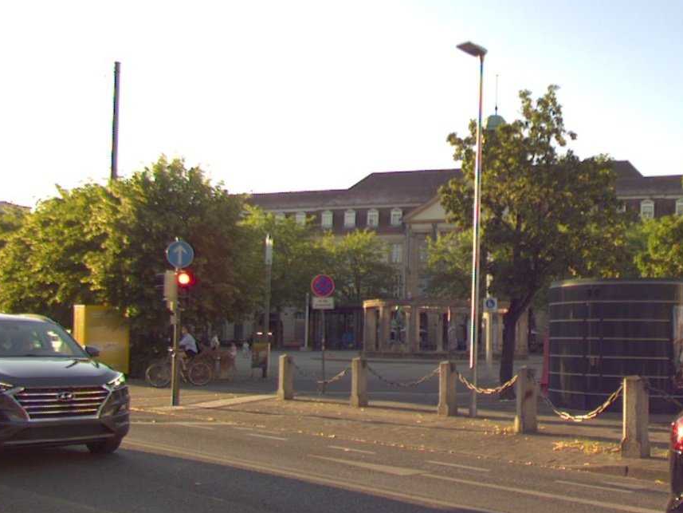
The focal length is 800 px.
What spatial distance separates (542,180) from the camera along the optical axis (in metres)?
19.4

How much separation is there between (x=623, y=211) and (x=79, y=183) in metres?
21.8

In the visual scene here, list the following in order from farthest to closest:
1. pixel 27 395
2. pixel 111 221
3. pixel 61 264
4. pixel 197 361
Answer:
pixel 61 264 > pixel 111 221 > pixel 197 361 > pixel 27 395

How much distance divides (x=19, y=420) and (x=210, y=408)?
32.2ft

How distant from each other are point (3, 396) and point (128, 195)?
20475mm

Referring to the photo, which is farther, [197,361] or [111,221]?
[111,221]

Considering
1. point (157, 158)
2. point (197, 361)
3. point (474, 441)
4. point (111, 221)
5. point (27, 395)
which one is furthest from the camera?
point (157, 158)

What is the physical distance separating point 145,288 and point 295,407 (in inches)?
416

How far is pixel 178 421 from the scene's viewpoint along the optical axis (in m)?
15.7

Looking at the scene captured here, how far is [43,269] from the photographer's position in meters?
32.0

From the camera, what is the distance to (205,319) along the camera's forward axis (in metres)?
27.4

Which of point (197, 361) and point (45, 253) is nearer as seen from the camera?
point (197, 361)

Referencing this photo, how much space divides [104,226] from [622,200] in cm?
1693

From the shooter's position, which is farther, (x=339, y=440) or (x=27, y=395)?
(x=339, y=440)

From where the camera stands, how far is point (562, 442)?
1144 centimetres

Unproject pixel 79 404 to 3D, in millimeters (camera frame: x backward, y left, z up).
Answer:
(-9431, 2878, -1613)

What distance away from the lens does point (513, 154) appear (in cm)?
1953

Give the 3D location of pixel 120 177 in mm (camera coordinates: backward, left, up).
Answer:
(-32604, 8286, 2877)

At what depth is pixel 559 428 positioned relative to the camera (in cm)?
1314

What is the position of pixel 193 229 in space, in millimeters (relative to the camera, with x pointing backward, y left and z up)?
(-27113, 4693, 822)

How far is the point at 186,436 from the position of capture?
42.0ft

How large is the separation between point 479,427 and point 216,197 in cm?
1723

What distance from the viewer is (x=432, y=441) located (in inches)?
487
